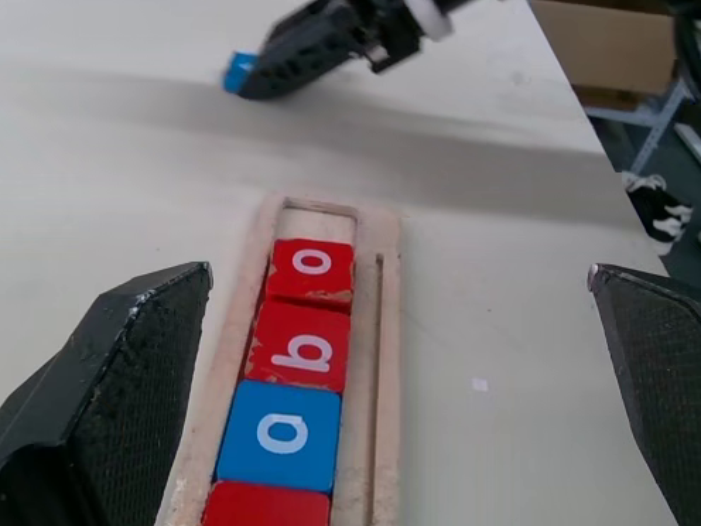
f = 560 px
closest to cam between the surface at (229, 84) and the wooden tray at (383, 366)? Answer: wooden tray at (383, 366)
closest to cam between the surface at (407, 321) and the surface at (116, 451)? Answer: surface at (116, 451)
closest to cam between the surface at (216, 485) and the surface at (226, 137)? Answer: surface at (216, 485)
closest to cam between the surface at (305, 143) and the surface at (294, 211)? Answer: surface at (294, 211)
